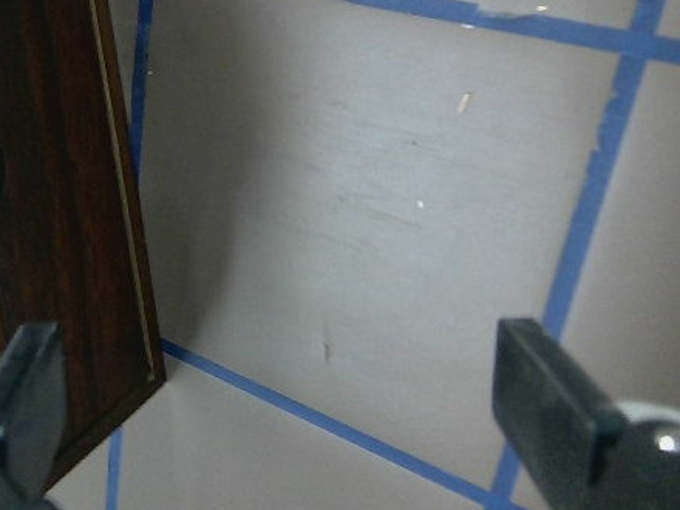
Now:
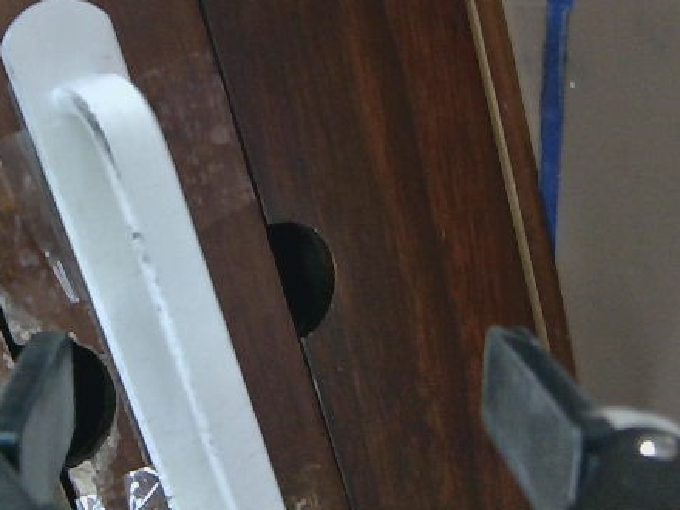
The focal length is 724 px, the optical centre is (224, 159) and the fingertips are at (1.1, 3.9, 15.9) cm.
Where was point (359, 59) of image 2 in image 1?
[27, 34]
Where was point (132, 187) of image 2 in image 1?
out of view
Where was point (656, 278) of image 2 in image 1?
[193, 195]
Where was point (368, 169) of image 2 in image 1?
[30, 105]
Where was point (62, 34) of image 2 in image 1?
out of view
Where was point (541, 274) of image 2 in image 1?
[130, 198]
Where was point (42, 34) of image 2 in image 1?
out of view
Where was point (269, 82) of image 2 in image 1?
out of view
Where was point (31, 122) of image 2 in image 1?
out of view
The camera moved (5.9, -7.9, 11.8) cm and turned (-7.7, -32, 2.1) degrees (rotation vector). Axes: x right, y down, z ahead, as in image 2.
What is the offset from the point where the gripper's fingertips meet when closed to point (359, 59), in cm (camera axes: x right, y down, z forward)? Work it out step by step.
Same point in image 1: (27, 34)
Lens distortion: small
Without the rotation = (27, 34) rotated by (7.7, 32, -2.1) degrees = (437, -73)
Shift in y = -73 - 59 = -132 px
Pixels from centre = -73 - 159 = -232 px
Depth = (focal length * move down - pixels from centre * move ahead) / shift = (724 * (-7.9) - (-232) * 11.8) / (-132) = (-5719.6 - (-2737.6)) / (-132) = -2982 / (-132) = 22.6 cm
Right of the camera = (x - centre x) * depth / focal length = (359 - 224) * 22.6 / 724 = 4.2 cm
Down from the camera = (y - centre y) * depth / focal length = (59 - 159) * 22.6 / 724 = -3.1 cm
From the fingertips = (right, down, depth) - fingertips = (4.2, -3.1, 22.6) - (1.1, 3.9, 15.9) = (3.1, -7.0, 6.7) cm
Would closing now pinch that exact spot? no
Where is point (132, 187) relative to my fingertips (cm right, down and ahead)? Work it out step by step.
Same point in image 1: out of view, so can't triangulate
Depth by eye ~ 16.2 cm
Right of the camera = (x - centre x) * depth / focal length = (132 - 224) * 16.2 / 724 = -2.1 cm
Down from the camera = (y - centre y) * depth / focal length = (187 - 159) * 16.2 / 724 = 0.6 cm
From the fingertips = (right, down, depth) - fingertips = (-2.1, 0.6, 16.2) - (1.1, 3.9, 15.9) = (-3.2, -3.3, 0.3) cm
Would closing now pinch that exact spot? no
